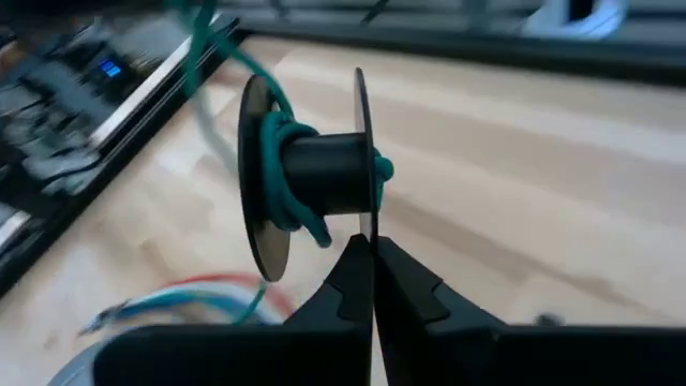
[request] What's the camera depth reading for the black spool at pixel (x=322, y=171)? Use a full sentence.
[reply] The camera depth at the black spool at pixel (x=322, y=171) is 0.109 m.
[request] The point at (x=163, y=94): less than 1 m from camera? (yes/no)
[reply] yes
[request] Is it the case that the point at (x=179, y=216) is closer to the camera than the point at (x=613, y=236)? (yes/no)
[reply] no
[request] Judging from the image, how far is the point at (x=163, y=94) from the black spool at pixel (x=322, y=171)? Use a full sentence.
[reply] The segment joining the point at (x=163, y=94) and the black spool at pixel (x=322, y=171) has a length of 0.510 m.
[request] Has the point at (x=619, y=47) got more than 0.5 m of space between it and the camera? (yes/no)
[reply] no
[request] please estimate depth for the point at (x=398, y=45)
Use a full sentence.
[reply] Looking through the camera, the point at (x=398, y=45) is about 0.348 m away.
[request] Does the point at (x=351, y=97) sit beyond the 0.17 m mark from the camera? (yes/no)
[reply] yes
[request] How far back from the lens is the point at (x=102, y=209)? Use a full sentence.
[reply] The camera is separated from the point at (x=102, y=209) by 0.448 m.
